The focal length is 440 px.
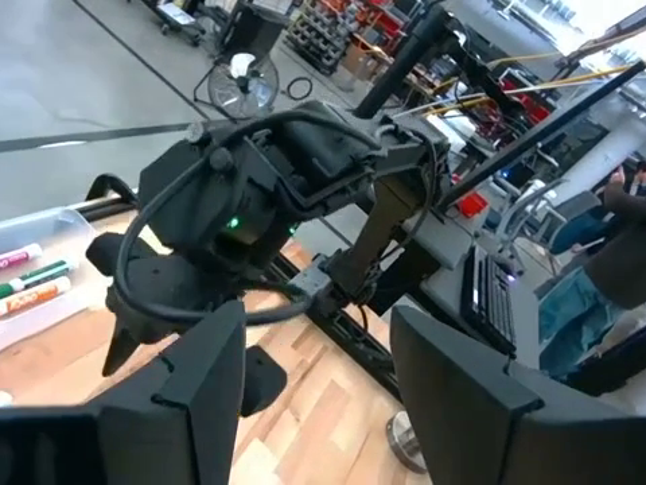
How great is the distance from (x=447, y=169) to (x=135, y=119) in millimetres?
2536

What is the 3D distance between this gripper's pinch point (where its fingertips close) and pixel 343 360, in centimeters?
69.7

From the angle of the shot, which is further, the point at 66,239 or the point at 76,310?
the point at 66,239

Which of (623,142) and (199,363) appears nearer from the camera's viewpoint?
(199,363)

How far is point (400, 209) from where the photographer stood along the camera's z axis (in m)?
0.579

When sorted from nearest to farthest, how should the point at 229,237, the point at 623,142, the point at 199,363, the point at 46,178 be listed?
the point at 199,363
the point at 229,237
the point at 46,178
the point at 623,142

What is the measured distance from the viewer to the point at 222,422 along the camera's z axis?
7.8 centimetres

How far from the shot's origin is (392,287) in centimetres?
109.3

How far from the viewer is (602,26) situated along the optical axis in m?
4.428

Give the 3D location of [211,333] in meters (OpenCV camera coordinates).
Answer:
(-0.022, 0.018, 0.084)

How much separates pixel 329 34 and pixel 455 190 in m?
4.685

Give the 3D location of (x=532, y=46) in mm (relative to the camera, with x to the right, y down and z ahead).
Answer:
(2163, -2038, 4733)

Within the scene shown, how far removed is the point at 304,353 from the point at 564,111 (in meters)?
0.672

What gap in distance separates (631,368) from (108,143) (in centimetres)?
239.8

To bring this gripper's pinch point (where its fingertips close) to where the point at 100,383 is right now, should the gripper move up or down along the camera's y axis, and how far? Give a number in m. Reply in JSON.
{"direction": "down", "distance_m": 0.144}

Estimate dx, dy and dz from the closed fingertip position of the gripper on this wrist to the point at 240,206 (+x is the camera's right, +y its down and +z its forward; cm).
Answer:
(-4.7, -4.0, 13.3)

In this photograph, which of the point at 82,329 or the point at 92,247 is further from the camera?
the point at 82,329

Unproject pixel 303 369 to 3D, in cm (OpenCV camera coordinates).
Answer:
(-3.3, 20.6, 70.2)

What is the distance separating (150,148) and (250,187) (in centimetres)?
247.6

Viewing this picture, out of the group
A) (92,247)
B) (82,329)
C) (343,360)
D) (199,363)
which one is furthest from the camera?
(343,360)

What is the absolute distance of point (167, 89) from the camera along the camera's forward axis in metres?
3.140

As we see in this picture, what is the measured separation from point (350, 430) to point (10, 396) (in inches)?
18.19

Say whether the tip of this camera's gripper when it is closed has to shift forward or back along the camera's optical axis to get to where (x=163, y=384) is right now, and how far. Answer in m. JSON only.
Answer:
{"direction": "back", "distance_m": 0.047}

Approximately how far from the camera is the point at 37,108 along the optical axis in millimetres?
2117

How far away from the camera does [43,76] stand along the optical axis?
235.2cm

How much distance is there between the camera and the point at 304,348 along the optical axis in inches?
29.20

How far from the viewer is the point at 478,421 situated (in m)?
0.070
